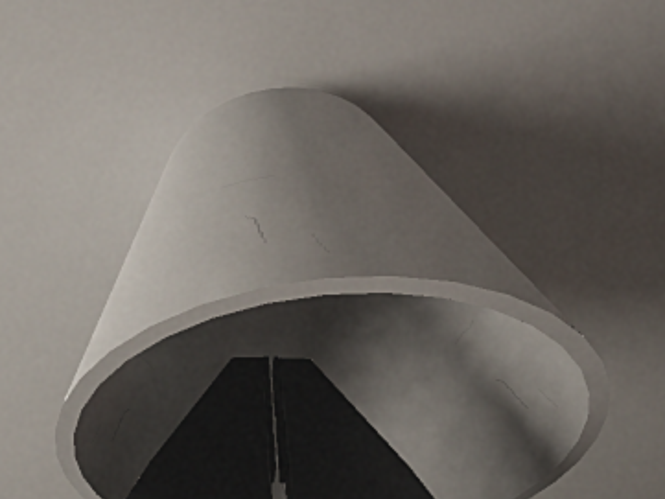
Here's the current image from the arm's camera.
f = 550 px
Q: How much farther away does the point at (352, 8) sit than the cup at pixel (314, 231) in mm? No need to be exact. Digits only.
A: 44
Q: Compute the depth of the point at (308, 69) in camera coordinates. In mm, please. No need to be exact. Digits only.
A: 130
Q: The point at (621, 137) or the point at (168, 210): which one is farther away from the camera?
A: point at (621, 137)
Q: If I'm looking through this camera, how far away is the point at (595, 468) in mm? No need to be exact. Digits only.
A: 306
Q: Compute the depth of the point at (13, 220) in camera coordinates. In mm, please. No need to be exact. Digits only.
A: 143
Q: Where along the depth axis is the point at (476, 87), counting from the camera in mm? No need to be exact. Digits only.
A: 143
